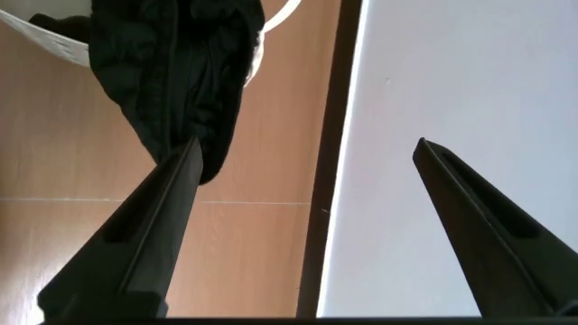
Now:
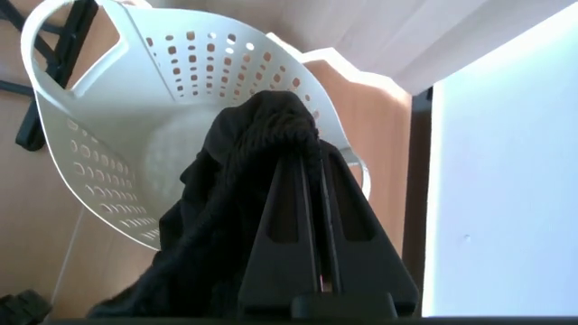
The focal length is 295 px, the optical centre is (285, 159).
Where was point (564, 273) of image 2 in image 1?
[453, 91]
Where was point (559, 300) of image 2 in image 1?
[445, 114]
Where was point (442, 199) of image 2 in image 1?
[361, 47]
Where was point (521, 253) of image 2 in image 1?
[423, 82]
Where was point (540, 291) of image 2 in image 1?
[433, 110]
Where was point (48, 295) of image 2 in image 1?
out of view
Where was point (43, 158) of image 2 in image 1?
out of view
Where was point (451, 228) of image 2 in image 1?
[367, 74]
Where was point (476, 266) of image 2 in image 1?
[385, 103]
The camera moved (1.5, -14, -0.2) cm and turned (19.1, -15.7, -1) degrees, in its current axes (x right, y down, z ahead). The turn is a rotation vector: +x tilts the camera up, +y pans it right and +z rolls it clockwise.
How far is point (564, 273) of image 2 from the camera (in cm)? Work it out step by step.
Same point in image 1: (453, 91)
Lens distortion: too large to triangulate
Depth by eye: about 48.4 cm
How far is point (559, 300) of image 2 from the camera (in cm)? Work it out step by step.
Same point in image 1: (445, 114)
Lens distortion: too large to triangulate
Depth by eye: about 48.4 cm
